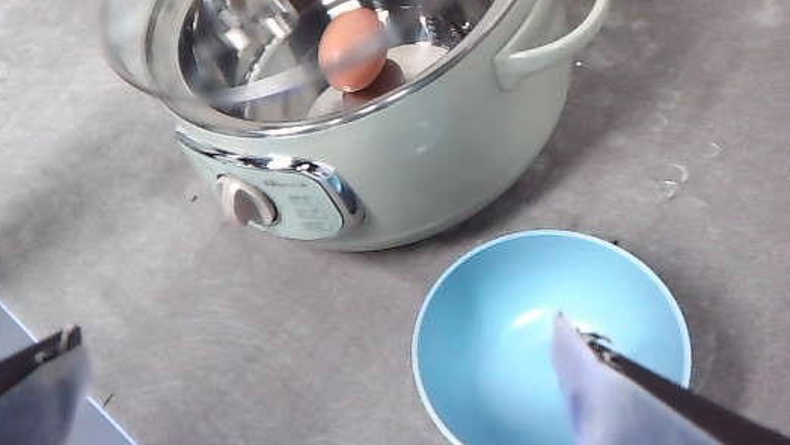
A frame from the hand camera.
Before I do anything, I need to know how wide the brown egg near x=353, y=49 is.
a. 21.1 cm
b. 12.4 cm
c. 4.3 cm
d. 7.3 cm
c.

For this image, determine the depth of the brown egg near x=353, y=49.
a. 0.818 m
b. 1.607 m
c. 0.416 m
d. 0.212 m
c.

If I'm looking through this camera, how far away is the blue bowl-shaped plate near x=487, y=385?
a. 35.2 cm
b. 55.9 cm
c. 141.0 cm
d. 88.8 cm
a.

